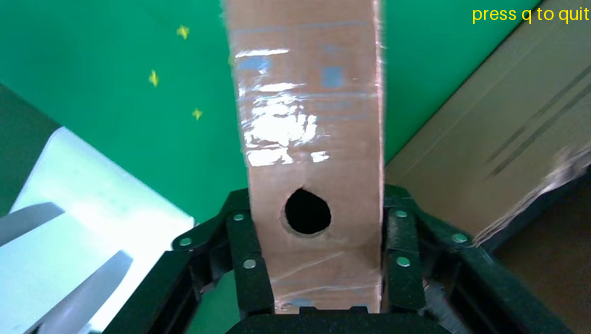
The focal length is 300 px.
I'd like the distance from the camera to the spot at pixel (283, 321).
7.3 cm

